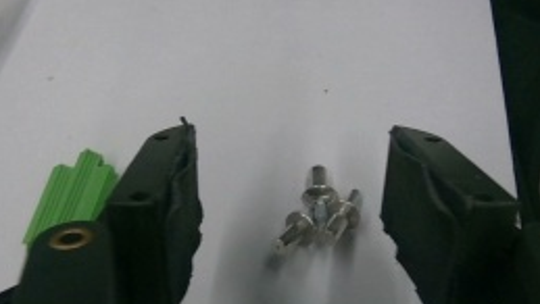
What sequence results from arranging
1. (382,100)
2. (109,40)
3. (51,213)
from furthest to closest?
(109,40) → (382,100) → (51,213)

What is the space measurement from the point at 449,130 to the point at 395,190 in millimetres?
50

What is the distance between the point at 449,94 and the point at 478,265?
0.08 meters

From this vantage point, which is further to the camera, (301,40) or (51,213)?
(301,40)

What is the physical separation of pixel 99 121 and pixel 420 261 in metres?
0.10

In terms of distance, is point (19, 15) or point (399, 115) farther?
point (19, 15)

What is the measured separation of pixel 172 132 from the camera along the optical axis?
3.80 inches

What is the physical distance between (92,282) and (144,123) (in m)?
0.09

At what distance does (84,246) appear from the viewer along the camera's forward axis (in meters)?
0.07

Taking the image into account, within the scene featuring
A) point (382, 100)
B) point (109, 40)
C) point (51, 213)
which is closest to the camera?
point (51, 213)

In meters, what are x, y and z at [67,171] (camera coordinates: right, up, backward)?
(-0.057, -0.006, -0.127)

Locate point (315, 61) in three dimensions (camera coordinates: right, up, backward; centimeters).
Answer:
(1.5, 2.9, -15.0)

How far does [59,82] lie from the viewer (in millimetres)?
152

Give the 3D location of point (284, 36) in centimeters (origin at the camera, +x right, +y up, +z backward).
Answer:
(0.5, 3.9, -15.7)

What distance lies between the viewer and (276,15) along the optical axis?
162 millimetres

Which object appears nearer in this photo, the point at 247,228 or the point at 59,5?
the point at 247,228

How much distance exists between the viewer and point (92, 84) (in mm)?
151

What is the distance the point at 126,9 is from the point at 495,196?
0.477 ft

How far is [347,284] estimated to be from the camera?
4.35 inches

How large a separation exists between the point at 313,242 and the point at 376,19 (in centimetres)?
8.4

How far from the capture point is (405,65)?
0.15 metres

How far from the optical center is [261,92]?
0.473 feet

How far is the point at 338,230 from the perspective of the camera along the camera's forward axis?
0.12 metres
